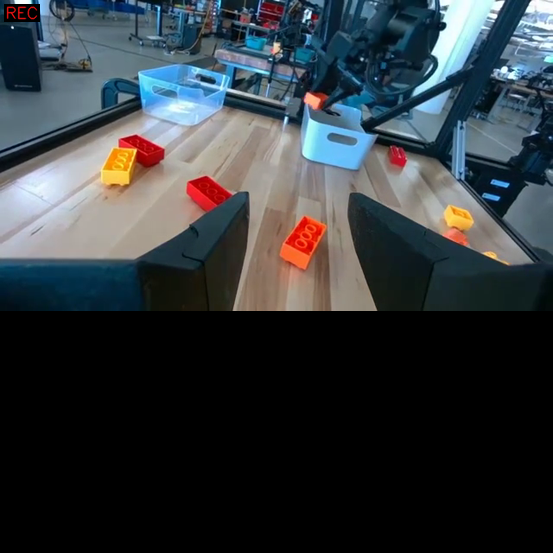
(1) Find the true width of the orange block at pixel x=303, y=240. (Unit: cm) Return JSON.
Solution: {"result_cm": 3.3}
